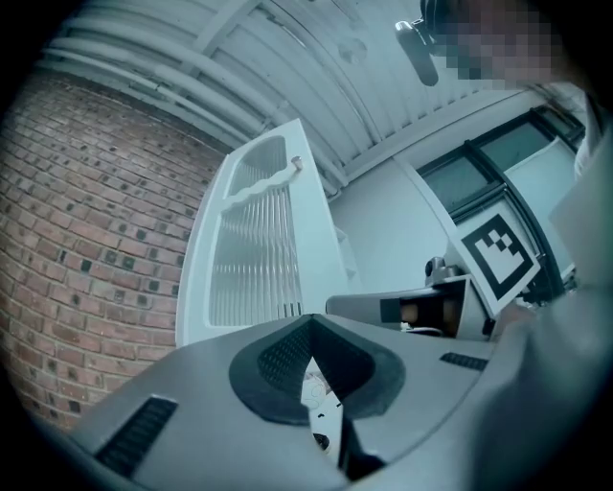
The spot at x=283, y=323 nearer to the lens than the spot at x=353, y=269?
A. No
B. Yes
B
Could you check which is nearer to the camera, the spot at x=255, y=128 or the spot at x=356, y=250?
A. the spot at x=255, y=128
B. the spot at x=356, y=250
A
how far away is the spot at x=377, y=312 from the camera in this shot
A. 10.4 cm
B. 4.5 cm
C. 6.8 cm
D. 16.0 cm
A
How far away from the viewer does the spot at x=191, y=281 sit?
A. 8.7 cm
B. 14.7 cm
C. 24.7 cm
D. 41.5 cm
C
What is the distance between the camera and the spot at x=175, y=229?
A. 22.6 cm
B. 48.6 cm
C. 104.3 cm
B
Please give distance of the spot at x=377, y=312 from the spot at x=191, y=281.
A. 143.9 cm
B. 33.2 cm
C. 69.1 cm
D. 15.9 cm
B
